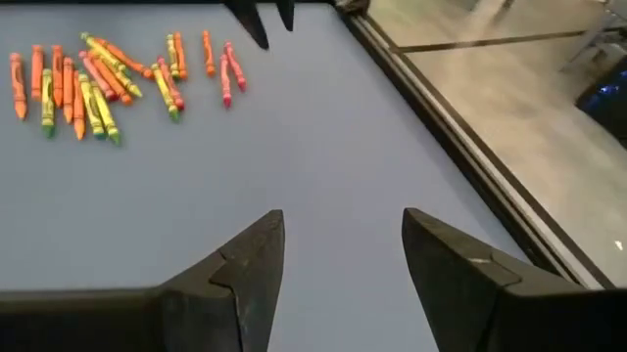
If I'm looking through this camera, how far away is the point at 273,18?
49.0 centimeters
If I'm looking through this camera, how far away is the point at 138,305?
3.5 centimeters
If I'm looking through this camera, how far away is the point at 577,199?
167.9 centimeters
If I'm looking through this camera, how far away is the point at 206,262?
6.9 centimeters
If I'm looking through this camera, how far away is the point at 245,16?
27.2 centimeters
